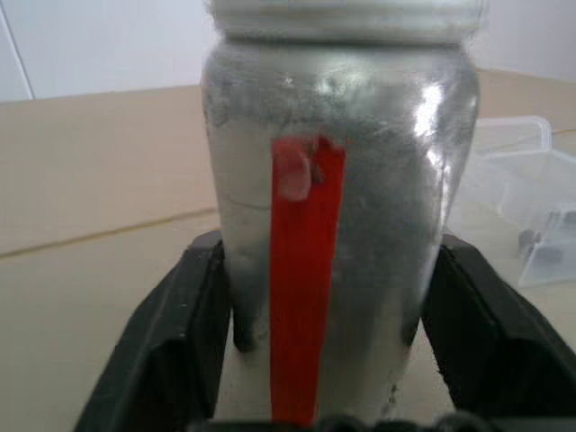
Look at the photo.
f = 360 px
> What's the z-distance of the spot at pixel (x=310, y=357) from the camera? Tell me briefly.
The distance from the camera to the spot at pixel (x=310, y=357) is 6.9 cm.
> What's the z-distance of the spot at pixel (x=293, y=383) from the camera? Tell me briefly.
The distance from the camera to the spot at pixel (x=293, y=383) is 7.2 cm.
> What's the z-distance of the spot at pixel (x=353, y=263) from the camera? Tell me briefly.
The distance from the camera to the spot at pixel (x=353, y=263) is 6.1 cm.
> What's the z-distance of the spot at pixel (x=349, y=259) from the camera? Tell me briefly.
The distance from the camera to the spot at pixel (x=349, y=259) is 6.1 cm.
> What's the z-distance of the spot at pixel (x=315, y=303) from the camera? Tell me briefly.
The distance from the camera to the spot at pixel (x=315, y=303) is 6.4 cm.
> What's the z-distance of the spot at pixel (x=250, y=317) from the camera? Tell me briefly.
The distance from the camera to the spot at pixel (x=250, y=317) is 7.2 cm.
